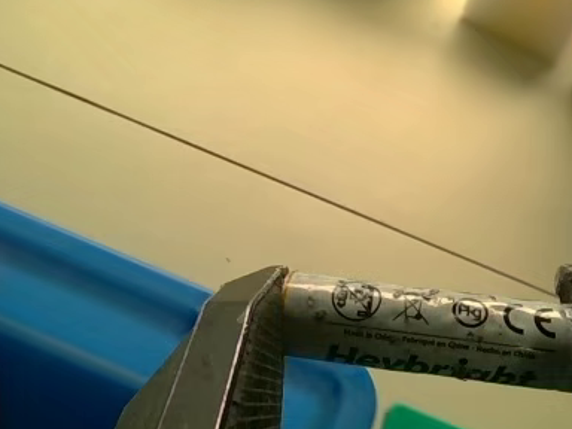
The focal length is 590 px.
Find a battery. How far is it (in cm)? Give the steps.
Pixel: (429, 329)
Edge pixels: (426, 372), (436, 290)
Apparent size = √((436 - 426)² + (372 - 290)²) = 83 px
True size ≈ 1.3 cm
Distance from the camera = focal length × true size / apparent size = 590 × 1.3 / 83 = 9.2 cm
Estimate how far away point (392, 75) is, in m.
0.37
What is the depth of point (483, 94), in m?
0.39
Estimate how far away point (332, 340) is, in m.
0.09
